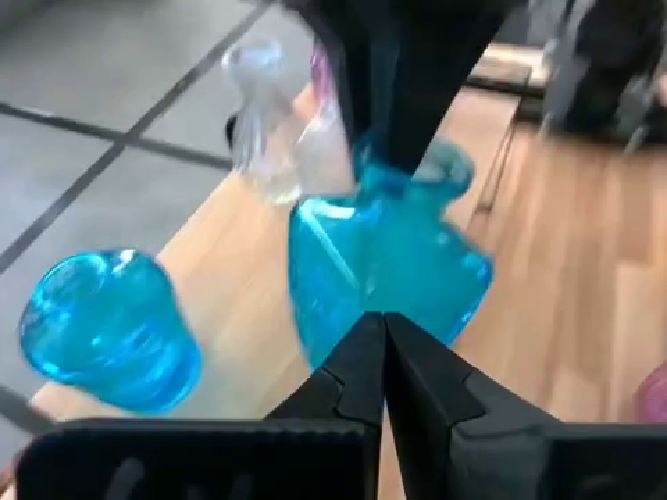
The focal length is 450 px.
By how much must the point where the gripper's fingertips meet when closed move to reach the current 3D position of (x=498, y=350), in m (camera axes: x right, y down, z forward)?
(0.141, 0.074, 0.305)

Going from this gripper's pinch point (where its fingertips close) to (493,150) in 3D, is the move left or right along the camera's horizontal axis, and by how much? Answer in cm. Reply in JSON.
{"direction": "right", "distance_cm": 11.9}

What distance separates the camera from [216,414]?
9.99 inches

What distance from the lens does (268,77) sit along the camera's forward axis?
0.911ft

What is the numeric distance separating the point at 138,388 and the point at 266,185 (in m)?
0.164

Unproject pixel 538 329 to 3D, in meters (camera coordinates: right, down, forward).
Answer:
(0.196, 0.077, 0.424)

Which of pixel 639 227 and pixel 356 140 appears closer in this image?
pixel 356 140

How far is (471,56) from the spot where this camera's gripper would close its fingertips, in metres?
0.108

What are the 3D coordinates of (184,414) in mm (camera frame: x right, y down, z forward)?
(-84, 93, 255)

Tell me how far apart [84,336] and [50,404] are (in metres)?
0.103

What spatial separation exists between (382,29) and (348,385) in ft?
0.397

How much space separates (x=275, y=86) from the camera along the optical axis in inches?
11.14

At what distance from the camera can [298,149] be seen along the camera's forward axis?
11.29 inches

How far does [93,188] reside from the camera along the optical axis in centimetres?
185.5

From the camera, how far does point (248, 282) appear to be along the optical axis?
0.308 meters

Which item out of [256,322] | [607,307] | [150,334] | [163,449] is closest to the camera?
[163,449]

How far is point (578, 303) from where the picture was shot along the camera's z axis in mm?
438

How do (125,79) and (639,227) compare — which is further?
(125,79)

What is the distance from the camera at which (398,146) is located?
16.3cm

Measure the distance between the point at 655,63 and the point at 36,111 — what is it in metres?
2.545

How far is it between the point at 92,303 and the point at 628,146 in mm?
616

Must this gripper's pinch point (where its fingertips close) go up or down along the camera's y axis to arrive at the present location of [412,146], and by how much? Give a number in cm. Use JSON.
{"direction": "up", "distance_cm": 5.8}

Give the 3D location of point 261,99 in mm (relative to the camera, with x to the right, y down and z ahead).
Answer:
(-46, -96, 289)

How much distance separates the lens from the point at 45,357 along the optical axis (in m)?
0.196

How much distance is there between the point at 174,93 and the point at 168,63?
12.02 inches

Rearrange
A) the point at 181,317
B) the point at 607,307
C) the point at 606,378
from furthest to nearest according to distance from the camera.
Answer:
the point at 607,307 → the point at 606,378 → the point at 181,317

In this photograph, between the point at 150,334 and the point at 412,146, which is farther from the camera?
the point at 150,334
